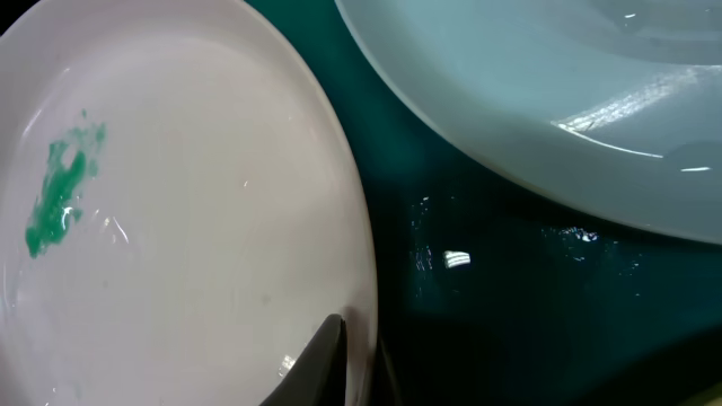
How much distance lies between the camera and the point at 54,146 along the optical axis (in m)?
0.145

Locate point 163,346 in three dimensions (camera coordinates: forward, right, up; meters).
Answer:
(0.123, -0.066, -0.049)

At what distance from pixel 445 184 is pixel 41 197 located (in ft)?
0.527

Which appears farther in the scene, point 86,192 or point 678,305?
point 86,192

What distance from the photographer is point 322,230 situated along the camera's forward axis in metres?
0.103

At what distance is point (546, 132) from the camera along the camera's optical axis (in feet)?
0.293

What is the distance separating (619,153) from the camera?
84 mm

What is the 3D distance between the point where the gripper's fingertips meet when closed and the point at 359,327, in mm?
2

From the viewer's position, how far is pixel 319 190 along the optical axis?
10.4 cm

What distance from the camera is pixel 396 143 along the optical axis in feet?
0.349

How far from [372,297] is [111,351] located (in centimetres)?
10.3

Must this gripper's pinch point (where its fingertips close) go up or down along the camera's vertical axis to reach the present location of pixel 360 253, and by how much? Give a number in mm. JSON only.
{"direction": "up", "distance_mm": 21}

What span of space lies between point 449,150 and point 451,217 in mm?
18

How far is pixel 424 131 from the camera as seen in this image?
0.341 feet

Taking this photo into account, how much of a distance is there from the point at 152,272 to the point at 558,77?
0.138 meters

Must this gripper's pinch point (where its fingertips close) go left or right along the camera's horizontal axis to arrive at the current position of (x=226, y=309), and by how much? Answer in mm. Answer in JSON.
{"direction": "left", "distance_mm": 41}

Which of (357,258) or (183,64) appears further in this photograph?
(183,64)

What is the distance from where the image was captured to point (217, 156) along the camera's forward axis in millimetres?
118

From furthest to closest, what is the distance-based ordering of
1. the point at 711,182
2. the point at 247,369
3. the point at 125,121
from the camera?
the point at 125,121 > the point at 247,369 > the point at 711,182

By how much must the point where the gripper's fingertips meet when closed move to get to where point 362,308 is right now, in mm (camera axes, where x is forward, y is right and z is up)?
(2, 1, 6)

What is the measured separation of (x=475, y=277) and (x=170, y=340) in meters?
0.100

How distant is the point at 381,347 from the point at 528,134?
62 millimetres

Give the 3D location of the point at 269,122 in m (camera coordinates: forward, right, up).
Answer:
(0.112, -0.027, 0.024)

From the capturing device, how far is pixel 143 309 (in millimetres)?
126

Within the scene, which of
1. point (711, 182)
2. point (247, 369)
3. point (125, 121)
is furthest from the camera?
point (125, 121)

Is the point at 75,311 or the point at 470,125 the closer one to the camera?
the point at 470,125

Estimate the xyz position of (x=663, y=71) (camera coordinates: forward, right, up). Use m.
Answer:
(0.082, 0.070, 0.029)
